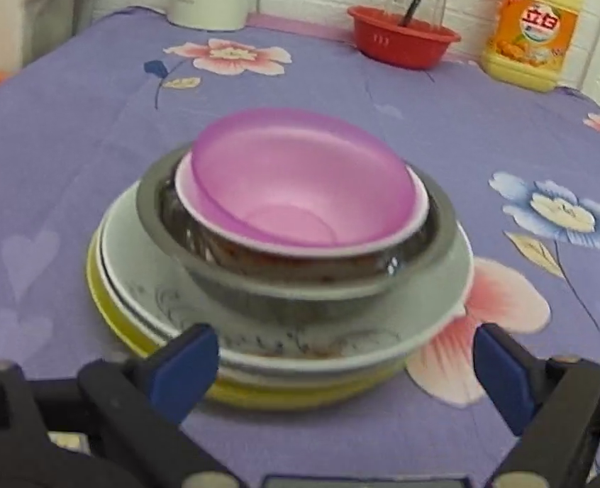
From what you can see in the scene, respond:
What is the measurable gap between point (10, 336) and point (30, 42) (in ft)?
2.105

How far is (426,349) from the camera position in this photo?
0.258 m

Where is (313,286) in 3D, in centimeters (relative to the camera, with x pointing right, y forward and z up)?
(0.5, 18.7, -1.5)

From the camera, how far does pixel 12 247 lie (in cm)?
26.5

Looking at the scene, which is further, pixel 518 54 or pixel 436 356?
pixel 518 54

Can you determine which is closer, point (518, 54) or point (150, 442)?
point (150, 442)

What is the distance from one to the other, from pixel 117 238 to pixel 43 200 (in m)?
0.108

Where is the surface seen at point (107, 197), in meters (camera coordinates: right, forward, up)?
(-0.124, 0.322, 0.028)

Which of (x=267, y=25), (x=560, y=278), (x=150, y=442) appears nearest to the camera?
(x=150, y=442)

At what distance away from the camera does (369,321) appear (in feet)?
0.681

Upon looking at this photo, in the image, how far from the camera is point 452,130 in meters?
0.544

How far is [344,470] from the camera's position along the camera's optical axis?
0.634 ft

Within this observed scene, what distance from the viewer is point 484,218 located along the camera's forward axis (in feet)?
1.270

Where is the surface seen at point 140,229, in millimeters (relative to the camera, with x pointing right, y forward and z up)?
(-78, 249, 6)

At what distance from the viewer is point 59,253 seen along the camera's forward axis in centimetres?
27.0

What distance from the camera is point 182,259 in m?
0.193

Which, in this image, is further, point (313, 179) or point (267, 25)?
point (267, 25)

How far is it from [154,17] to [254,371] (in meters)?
0.743

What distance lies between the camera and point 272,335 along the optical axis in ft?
0.674

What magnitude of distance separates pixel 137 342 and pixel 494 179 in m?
0.358

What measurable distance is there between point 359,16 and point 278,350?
652mm

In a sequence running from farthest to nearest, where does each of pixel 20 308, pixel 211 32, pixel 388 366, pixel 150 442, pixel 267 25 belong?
pixel 267 25 → pixel 211 32 → pixel 20 308 → pixel 388 366 → pixel 150 442

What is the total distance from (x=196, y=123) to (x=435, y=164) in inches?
8.40
